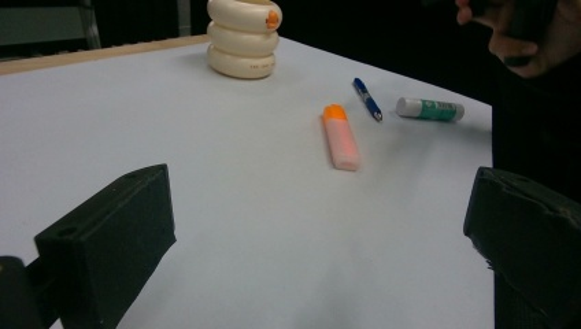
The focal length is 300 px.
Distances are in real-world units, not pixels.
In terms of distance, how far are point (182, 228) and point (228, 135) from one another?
128 millimetres

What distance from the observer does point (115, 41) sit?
2.175m

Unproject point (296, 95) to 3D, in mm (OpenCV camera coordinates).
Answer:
(9, -98, 418)

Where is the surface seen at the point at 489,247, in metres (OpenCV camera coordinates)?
(0.052, 0.021, 0.076)

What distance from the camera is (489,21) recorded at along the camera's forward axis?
0.317 m

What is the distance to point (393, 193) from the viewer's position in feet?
0.884

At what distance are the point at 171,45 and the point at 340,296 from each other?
21.92 inches

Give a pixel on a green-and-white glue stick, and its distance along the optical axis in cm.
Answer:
(428, 108), 41.3 cm

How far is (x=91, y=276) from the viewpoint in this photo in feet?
0.190

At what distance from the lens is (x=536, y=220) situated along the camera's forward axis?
6.4 centimetres

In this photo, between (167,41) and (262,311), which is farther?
(167,41)

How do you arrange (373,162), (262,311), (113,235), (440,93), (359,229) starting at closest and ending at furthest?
(113,235) → (262,311) → (359,229) → (373,162) → (440,93)

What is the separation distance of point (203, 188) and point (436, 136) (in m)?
0.306

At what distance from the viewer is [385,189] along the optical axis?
0.272m

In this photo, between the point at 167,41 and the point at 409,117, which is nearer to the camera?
the point at 409,117

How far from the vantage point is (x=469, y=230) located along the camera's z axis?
0.274 feet

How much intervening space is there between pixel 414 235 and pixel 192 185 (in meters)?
0.177

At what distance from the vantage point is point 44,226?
0.181m
